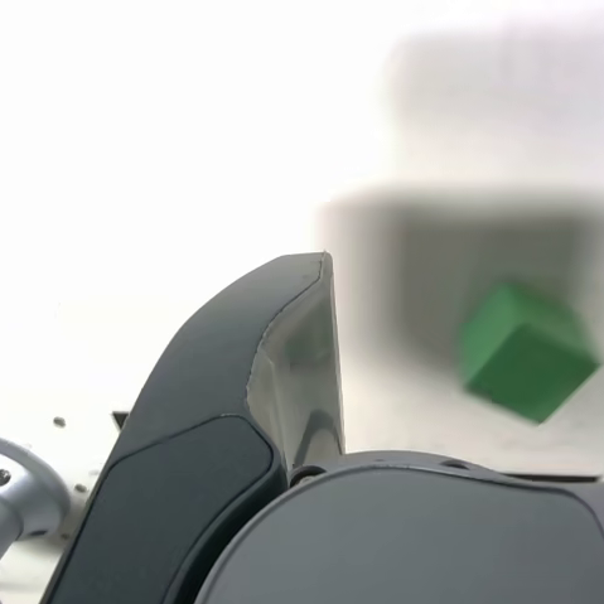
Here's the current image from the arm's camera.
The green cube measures 5.1 cm across.
